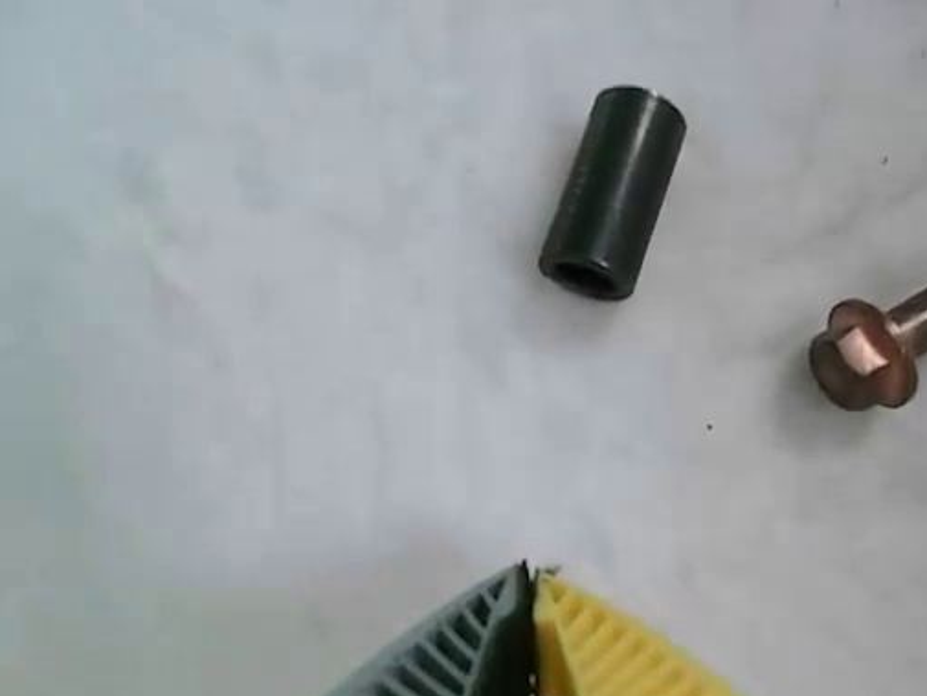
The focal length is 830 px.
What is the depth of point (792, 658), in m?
0.140
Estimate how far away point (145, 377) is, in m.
0.152
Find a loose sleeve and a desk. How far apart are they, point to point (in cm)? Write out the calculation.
Loose sleeve: at (615, 191), depth ≈ 14.3 cm
Desk: at (274, 368), depth ≈ 15.2 cm
Difference across the image ≈ 6.9 cm
Depth difference = 15.2 - 14.3 = 0.9 cm
Distance = √(difference across the image² + depth difference²) = √(6.9² + 0.9²) = 7.0 cm
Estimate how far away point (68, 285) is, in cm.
15.6
